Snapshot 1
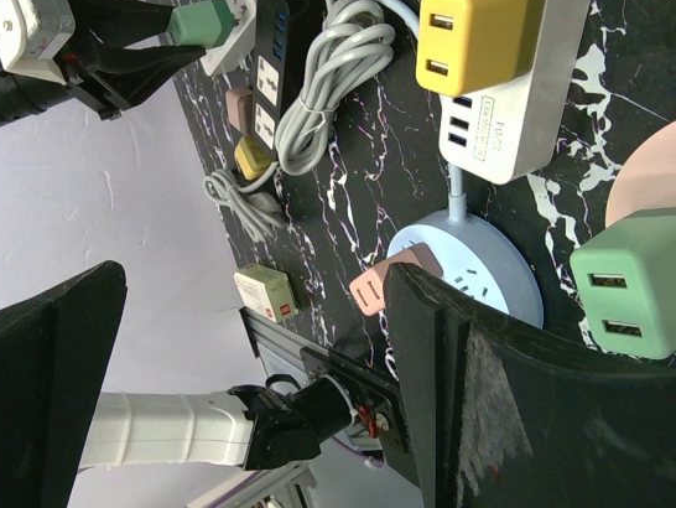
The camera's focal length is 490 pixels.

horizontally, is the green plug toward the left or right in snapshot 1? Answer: left
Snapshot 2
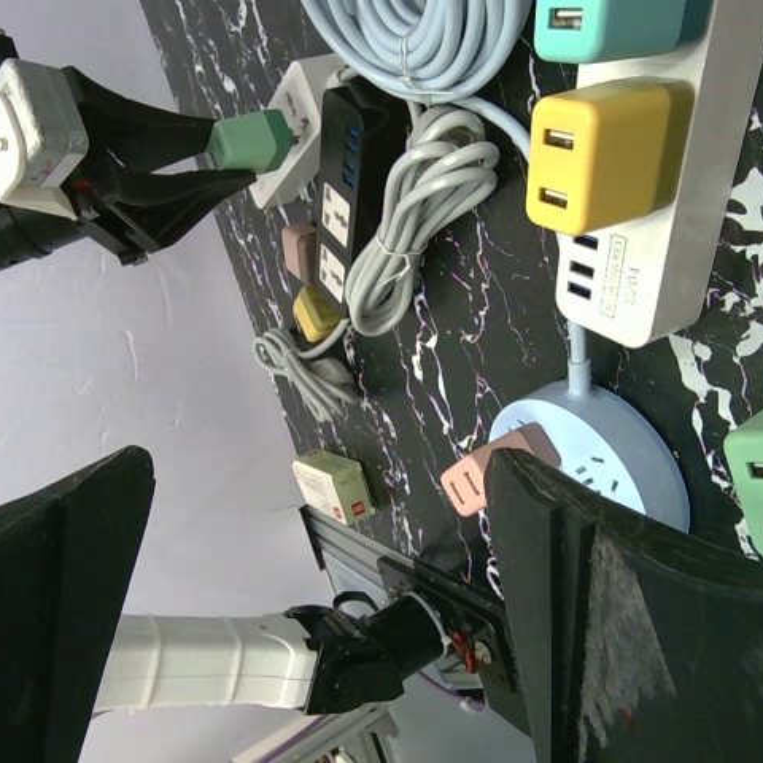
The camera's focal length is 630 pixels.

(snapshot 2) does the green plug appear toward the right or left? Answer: left
